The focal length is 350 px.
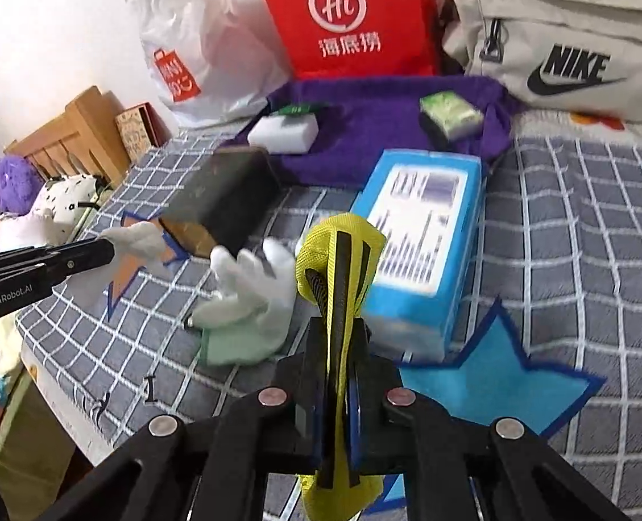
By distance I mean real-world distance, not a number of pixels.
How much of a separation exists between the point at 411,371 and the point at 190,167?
45.3 centimetres

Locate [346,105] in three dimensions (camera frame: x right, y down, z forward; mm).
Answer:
(36, -226, 477)

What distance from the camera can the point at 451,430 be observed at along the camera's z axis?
66mm

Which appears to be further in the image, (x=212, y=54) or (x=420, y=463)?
(x=212, y=54)

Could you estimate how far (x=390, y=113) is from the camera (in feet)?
1.438

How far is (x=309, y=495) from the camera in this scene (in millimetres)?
87

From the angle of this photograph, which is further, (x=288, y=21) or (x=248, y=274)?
(x=288, y=21)

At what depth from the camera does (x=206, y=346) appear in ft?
0.862

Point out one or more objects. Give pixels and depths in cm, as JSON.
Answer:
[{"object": "yellow pouch", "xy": [337, 261], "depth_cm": 11.0}, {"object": "blue pack", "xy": [419, 238], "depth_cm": 22.8}, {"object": "checked cover", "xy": [613, 250], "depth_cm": 21.9}]

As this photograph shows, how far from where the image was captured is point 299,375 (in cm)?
9.0

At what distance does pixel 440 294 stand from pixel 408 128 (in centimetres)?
27.9

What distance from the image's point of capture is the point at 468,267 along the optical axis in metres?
0.265

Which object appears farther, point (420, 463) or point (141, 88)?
point (141, 88)

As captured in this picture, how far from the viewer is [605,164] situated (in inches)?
11.07

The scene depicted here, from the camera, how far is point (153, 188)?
514 mm

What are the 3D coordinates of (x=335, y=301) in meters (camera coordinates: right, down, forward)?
(0.004, 0.012, 0.104)

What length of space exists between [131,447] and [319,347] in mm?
60

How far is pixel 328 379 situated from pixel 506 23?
1.502 feet
